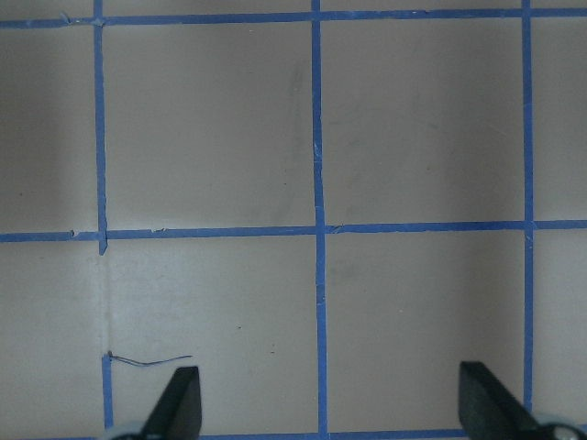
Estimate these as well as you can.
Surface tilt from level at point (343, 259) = 0°
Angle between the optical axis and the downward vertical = 2°
